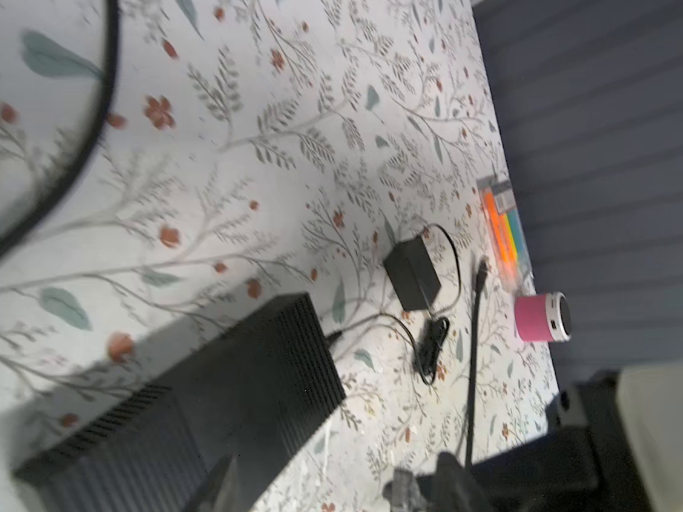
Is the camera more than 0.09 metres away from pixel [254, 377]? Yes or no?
yes
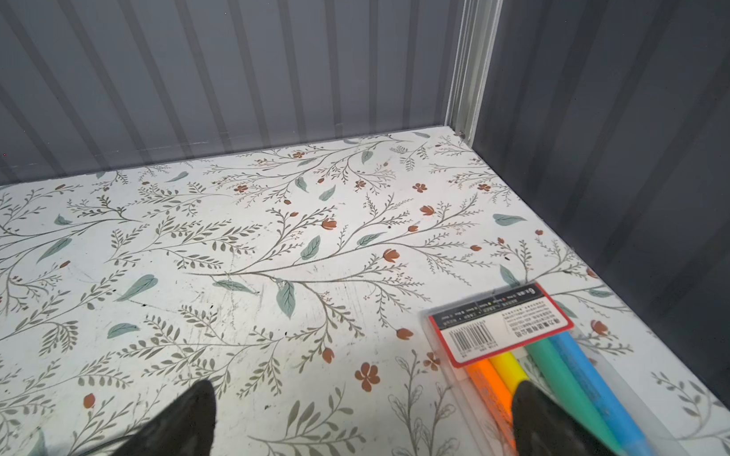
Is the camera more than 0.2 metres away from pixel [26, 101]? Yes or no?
yes
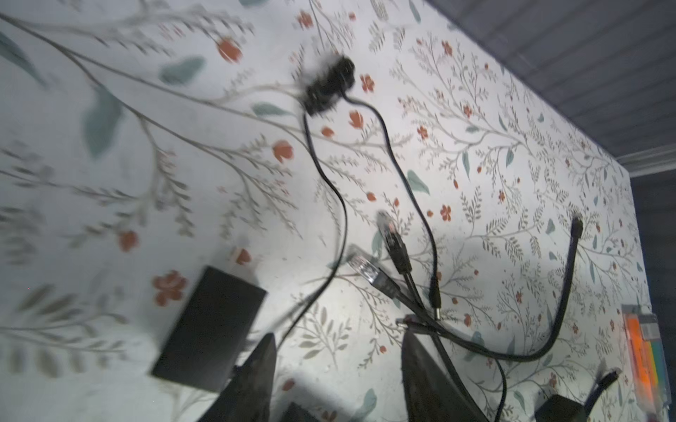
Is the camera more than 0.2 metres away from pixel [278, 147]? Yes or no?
no
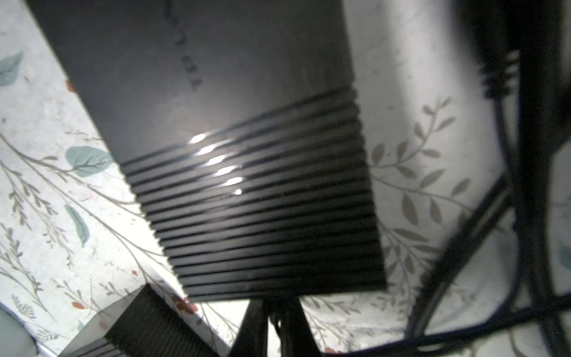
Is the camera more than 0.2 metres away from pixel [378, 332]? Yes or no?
no
